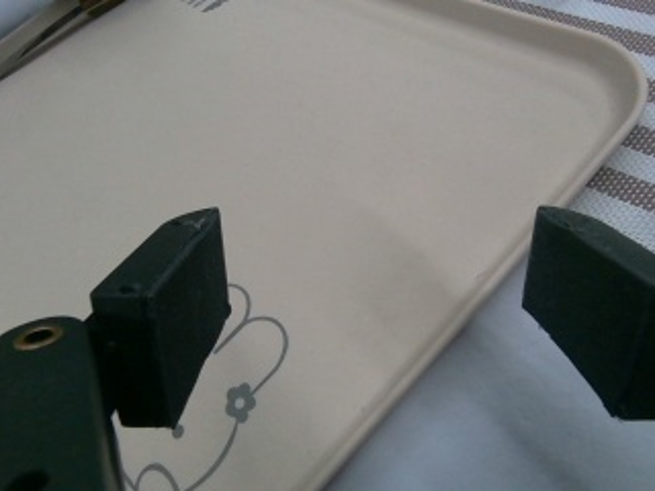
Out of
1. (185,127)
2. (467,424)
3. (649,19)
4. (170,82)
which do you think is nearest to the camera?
(467,424)

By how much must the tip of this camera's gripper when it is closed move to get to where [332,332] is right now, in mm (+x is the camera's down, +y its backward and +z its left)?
(21, -38, 11)

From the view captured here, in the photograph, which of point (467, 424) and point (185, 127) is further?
point (185, 127)

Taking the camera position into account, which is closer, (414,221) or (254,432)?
(254,432)

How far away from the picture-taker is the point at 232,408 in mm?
147

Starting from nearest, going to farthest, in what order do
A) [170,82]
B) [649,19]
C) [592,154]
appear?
[592,154] < [649,19] < [170,82]

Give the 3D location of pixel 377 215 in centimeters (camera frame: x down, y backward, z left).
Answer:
(-1.1, -16.7, -1.9)

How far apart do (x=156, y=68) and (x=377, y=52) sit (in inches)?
5.40

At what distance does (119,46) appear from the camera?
295mm

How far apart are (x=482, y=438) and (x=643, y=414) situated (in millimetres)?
54

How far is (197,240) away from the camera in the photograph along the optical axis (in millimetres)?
89

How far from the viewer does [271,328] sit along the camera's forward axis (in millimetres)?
158

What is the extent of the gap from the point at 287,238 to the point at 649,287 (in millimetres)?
127

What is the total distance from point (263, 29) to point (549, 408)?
0.775 ft

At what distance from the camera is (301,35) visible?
24.0 centimetres

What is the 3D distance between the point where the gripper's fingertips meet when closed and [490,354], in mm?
48

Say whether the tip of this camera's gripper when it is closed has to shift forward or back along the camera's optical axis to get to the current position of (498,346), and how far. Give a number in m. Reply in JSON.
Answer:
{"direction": "forward", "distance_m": 0.020}

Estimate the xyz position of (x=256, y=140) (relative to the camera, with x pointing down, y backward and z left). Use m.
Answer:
(-0.049, -0.209, 0.033)

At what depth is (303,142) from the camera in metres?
0.199

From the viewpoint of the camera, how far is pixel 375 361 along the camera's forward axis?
140 millimetres

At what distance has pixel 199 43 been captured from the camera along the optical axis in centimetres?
26.7

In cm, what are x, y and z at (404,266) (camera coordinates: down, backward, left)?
(0.7, -15.4, -2.7)

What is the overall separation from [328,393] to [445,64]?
0.149 meters

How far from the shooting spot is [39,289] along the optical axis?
20.4 centimetres

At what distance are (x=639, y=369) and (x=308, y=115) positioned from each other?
169 mm

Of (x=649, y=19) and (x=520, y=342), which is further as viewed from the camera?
(x=649, y=19)

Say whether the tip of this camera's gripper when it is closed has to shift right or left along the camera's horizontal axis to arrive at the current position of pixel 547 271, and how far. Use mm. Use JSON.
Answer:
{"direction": "right", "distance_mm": 35}
